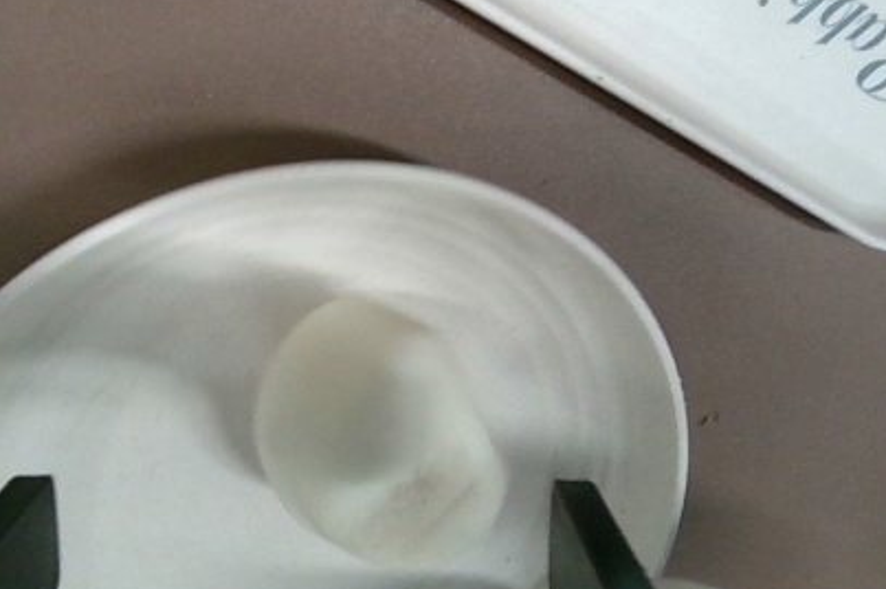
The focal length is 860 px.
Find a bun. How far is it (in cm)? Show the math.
Pixel: (372, 427)
Endpoints: (305, 315), (432, 561)
Apparent span = sqrt((432 - 305)^2 + (561 - 315)^2) = 277 px
Actual span: about 6.4 cm
Distance = focal length * actual span / apparent span = 860 * 6.4 / 277 = 19.9 cm
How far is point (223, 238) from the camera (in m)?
0.184
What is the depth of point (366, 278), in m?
0.196
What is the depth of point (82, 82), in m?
0.179
